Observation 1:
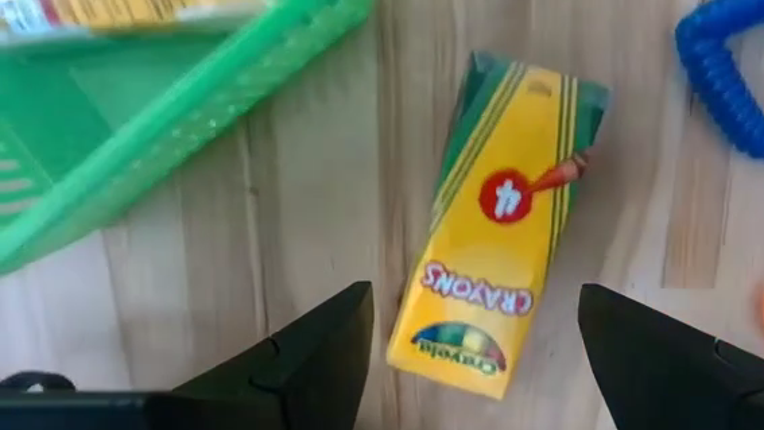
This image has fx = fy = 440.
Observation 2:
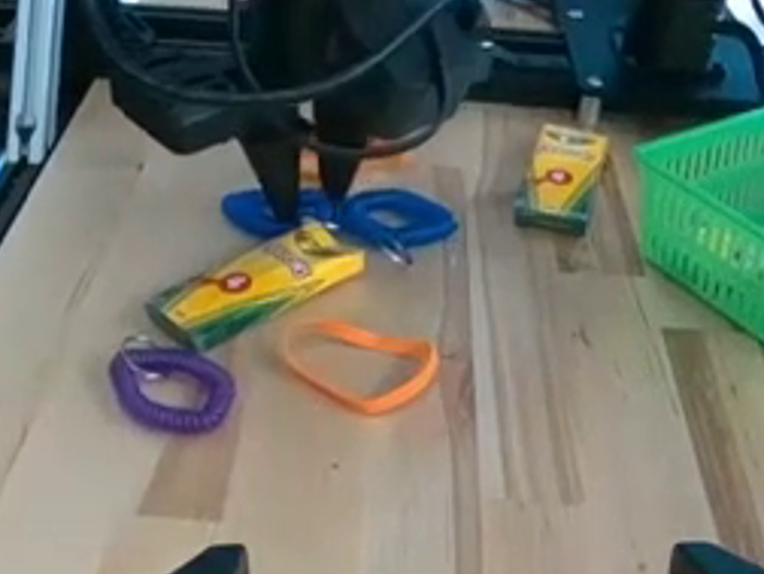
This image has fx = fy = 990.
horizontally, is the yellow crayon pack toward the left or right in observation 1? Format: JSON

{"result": "right"}

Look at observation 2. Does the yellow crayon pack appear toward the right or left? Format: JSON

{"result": "left"}

